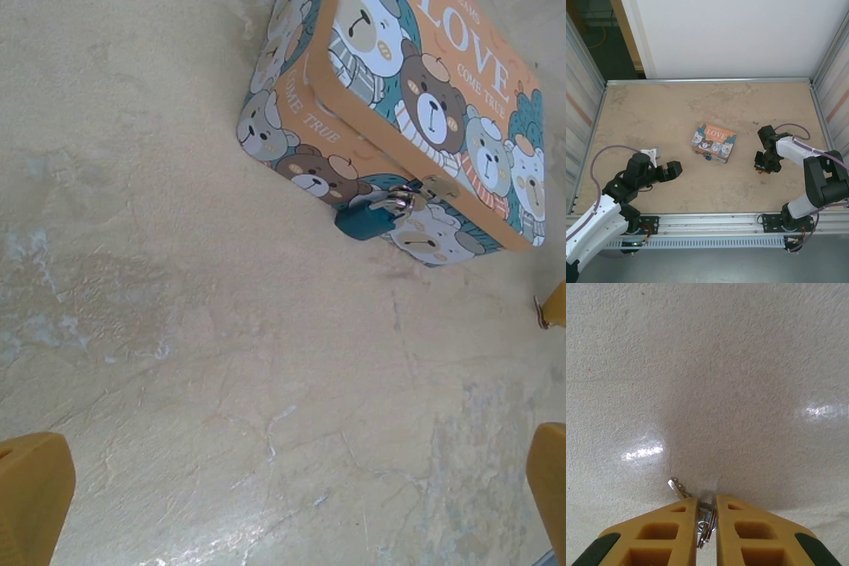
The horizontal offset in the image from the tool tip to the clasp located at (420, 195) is 6.4 cm to the right.
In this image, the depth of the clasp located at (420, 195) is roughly 23.3 cm.
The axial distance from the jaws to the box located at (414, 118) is 14.5 cm.
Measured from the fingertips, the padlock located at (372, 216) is 17.8 cm away.
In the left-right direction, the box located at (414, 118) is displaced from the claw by 5.3 cm to the right.
